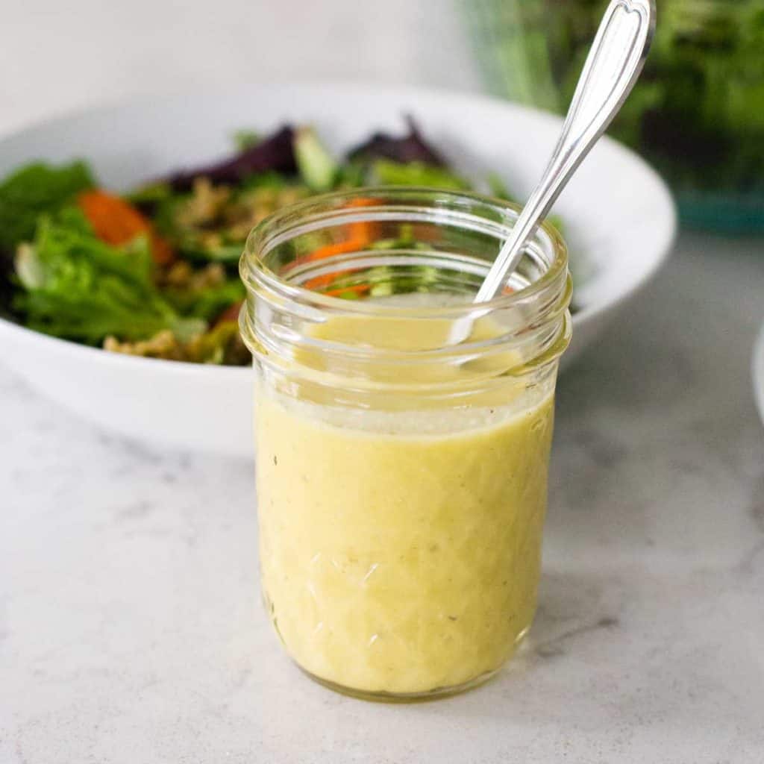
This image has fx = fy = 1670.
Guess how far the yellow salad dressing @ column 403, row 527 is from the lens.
344 mm
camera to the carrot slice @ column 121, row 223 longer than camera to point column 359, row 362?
yes
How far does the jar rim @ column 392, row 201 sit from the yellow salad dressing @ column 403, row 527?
78 mm
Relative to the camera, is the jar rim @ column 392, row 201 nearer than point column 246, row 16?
yes
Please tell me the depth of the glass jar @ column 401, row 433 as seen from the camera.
336 mm
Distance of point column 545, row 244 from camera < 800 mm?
yes
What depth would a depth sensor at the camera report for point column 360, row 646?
357 mm
